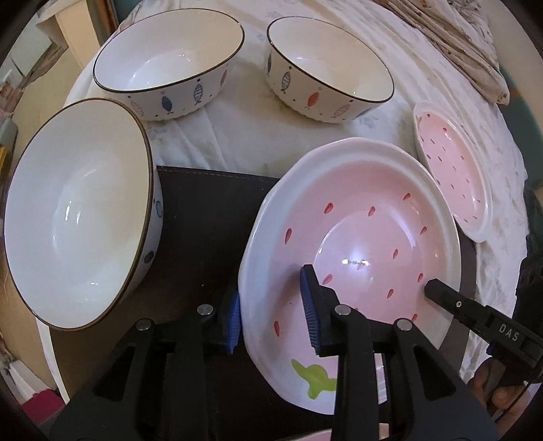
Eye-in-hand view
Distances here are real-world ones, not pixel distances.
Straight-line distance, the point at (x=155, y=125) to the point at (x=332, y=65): 17.5 centimeters.
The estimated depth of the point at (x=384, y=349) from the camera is 6.0 centimeters.
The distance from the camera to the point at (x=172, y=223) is 11.8 centimeters.
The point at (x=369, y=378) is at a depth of 4.2 centimeters.
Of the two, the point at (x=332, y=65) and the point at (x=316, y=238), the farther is the point at (x=332, y=65).
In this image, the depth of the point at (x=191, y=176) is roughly 12.6 centimeters.
